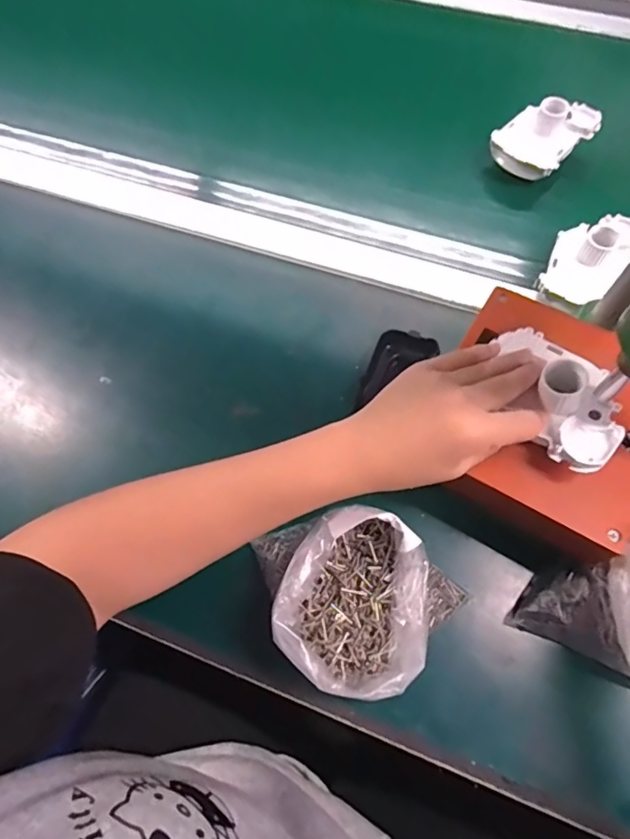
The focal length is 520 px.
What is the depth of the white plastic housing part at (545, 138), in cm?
52.0
